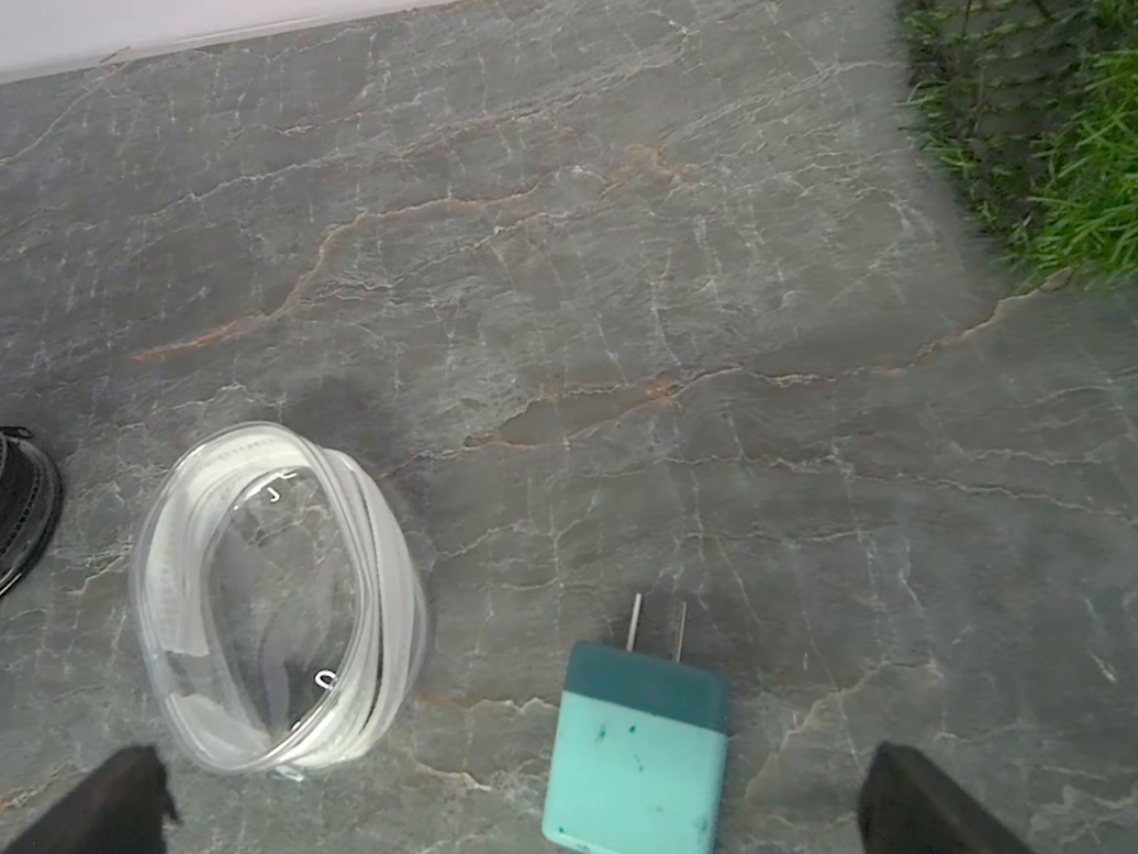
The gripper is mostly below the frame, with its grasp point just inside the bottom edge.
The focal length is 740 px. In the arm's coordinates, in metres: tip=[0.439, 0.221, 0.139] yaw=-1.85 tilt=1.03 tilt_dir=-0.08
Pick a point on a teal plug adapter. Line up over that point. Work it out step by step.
Teal plug adapter: at (637, 763)
Spot straight below the gripper: (641, 821)
Error right in the picture ≈ 0.000 m
Error up in the picture ≈ 0.011 m
Picture right, in the arm's axes = (cos(yaw), sin(yaw)) = (cos(-1.85), sin(-1.85)) = (-0.276, -0.961)
Picture up, in the arm's axes = (-sin(yaw), cos(yaw)) = (0.961, -0.276)
Move = error right × picture right + error up × picture up = 0.000 × (-0.276, -0.961) + 0.011 × (0.961, -0.276) = (0.011, -0.003) m
Goal = tip + move = (0.439, 0.221) + (0.011, -0.003) = (0.450, 0.218) m
Length of the move = √(0.011² + (-0.003)²) = 0.011 m
Already lined up (within 0.02 m)? 0.011 < 0.02, so yes
